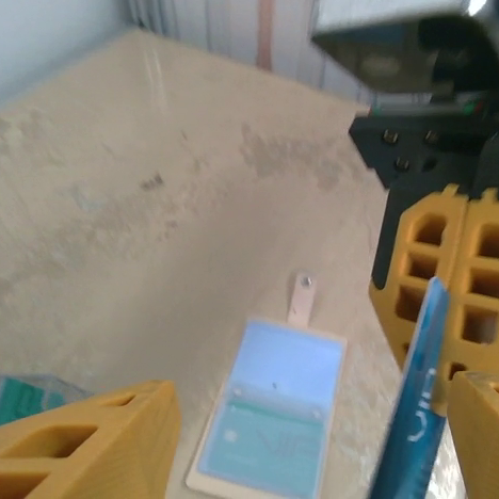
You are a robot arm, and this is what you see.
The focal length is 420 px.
If the loose cards at pixel (16, 399) were pushed farther away from the gripper in the camera view, which side of the gripper would it end up on, left or right?
Answer: Left
Pushing the loose cards at pixel (16, 399) rightward: does that bring it nearer the image centre?
Answer: Yes
Once the photo is flipped left to right, which side of the frame holds the blue card at pixel (417, 402), left or right?
Answer: Left
Of the teal card at pixel (267, 451) or the blue card at pixel (417, 402), which one would someone be wrong to call the one on the left in this photo?
Answer: The blue card
